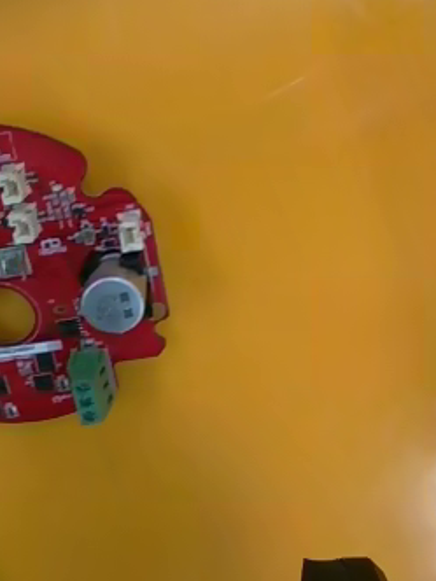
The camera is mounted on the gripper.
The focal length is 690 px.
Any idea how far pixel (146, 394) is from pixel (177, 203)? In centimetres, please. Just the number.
5.8
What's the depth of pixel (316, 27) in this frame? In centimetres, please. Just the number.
17.2
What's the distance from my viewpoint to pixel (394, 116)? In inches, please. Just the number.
7.1
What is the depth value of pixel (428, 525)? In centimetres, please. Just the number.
22.3
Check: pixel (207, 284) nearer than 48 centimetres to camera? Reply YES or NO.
YES
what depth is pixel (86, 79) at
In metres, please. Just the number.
0.173
